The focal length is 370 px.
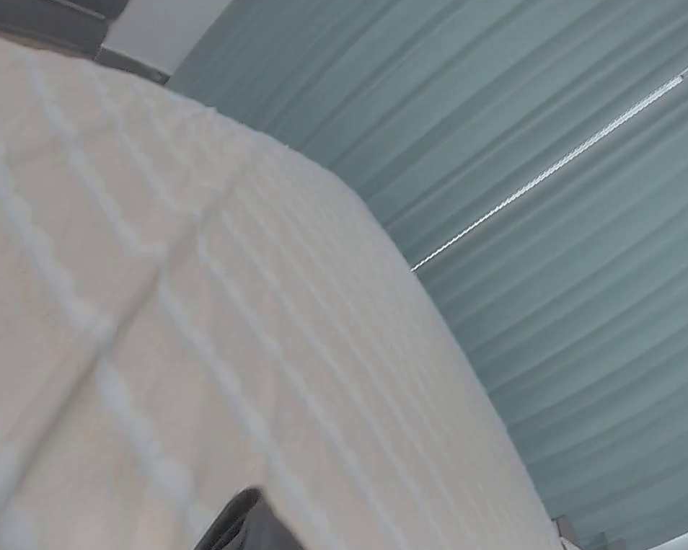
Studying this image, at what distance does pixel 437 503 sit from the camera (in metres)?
0.39

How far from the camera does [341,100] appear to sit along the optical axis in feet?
5.53

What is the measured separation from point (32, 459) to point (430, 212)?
1596 mm

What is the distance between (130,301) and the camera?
0.639 feet

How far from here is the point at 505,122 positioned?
1487 millimetres

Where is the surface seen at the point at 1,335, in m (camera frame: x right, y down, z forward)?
(-0.148, 0.018, 0.121)

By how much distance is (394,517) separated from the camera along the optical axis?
295 millimetres

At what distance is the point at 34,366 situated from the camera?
0.409ft

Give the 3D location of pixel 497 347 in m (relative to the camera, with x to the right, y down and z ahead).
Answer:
(0.632, 0.266, 1.517)

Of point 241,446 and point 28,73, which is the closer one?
point 241,446

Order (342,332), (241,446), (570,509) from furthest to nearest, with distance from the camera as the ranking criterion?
1. (570,509)
2. (342,332)
3. (241,446)

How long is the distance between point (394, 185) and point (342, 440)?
4.726 ft

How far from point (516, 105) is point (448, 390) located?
124.7 cm

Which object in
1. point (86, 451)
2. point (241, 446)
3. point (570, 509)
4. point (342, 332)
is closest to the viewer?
point (86, 451)

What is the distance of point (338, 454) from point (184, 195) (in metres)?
0.28

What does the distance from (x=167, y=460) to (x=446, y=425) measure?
0.52 metres

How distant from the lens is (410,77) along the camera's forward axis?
1585mm

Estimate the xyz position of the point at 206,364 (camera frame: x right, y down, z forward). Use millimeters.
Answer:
(-86, 55, 222)

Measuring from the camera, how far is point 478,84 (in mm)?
1506

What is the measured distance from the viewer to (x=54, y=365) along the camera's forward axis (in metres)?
0.13

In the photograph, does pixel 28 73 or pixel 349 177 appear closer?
pixel 28 73

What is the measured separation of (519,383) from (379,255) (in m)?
0.97

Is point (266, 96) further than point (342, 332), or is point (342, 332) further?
point (266, 96)
